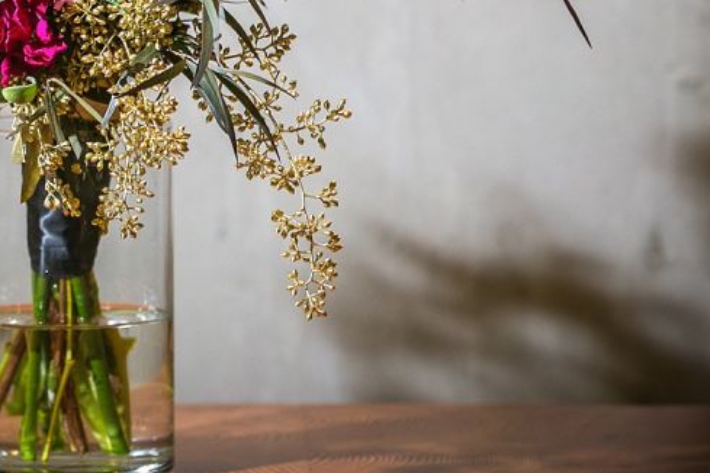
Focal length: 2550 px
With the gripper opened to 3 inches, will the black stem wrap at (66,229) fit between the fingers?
yes
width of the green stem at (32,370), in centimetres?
0.7 centimetres
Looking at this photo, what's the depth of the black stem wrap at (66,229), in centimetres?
120.6 centimetres
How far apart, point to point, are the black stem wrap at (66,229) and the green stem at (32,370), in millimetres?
70 millimetres
